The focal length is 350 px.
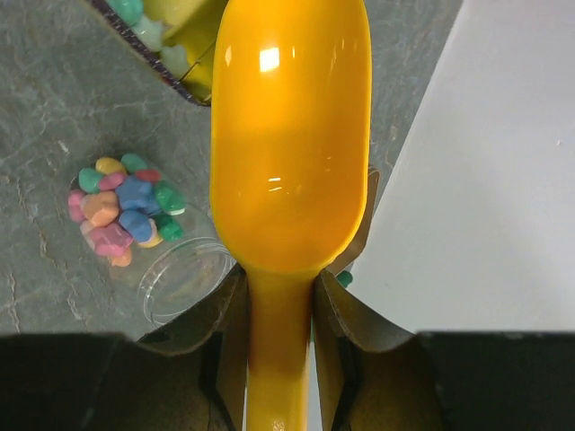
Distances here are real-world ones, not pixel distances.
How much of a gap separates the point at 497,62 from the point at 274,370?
54.9 cm

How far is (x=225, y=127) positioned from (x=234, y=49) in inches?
0.88

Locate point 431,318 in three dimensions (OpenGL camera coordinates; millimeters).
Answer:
(281, -197, -674)

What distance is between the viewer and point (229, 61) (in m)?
0.102

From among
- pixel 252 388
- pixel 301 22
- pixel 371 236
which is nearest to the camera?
pixel 301 22

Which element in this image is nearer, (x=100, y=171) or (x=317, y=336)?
(x=317, y=336)

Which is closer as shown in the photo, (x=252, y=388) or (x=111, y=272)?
(x=252, y=388)

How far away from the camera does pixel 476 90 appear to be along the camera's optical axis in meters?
0.518

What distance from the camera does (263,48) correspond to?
0.331ft

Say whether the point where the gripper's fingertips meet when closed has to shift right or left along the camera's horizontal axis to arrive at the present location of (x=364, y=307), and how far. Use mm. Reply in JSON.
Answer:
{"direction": "right", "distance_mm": 23}

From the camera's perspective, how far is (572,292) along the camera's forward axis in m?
0.500

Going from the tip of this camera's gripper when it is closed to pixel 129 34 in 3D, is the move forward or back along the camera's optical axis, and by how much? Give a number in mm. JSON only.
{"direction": "forward", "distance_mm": 37}

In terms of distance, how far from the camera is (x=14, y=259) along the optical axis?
9.99 inches

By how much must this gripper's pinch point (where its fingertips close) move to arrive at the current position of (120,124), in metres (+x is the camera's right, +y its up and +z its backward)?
(-0.118, 0.088, -0.105)

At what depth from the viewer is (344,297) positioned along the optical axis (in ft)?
0.335

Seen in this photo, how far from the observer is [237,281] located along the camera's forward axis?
115 mm

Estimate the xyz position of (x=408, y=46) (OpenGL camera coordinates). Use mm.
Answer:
(159, 222, -454)

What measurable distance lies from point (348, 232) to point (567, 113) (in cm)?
50.3

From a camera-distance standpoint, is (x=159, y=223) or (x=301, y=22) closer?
(x=301, y=22)

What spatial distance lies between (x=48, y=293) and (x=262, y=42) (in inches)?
11.42

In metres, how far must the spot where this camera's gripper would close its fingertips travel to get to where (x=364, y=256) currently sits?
0.626

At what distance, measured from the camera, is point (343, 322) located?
0.272ft

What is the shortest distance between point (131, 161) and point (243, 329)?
197mm

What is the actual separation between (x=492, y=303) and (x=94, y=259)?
595 mm

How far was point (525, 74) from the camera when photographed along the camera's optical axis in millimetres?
472

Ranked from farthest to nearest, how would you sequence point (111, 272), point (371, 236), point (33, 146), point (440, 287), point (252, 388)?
point (371, 236)
point (440, 287)
point (111, 272)
point (33, 146)
point (252, 388)

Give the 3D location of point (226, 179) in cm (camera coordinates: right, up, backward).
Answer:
(-1.8, 1.2, -10.9)
